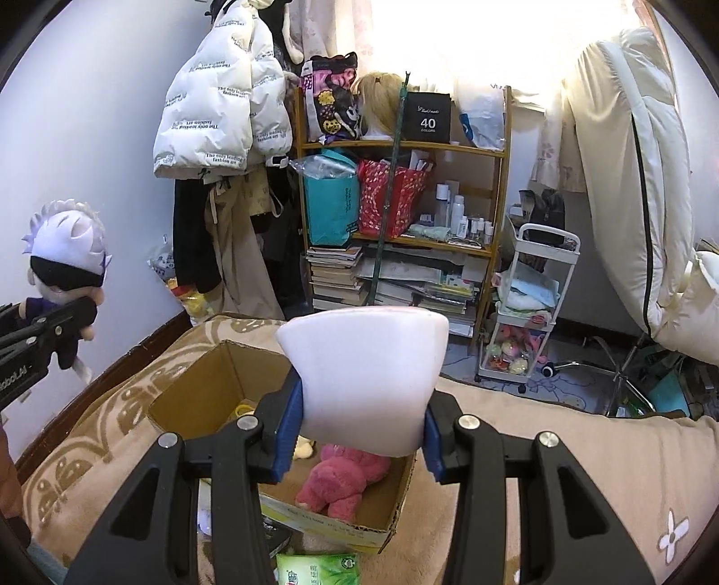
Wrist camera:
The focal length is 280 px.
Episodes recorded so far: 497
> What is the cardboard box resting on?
A tan patterned blanket
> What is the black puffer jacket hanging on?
The puffer jacket hanging up is white, not black, and what it hangs on is hard to make out.
> How far away does the pink plush near (346,477) sit from the point where this was shot (inches)? Number only.
8.8
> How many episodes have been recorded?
497 episodes have been recorded so far.
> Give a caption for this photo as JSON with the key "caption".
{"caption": "A gripper holds a white object above an open cardboard box in a cluttered bedroom"}
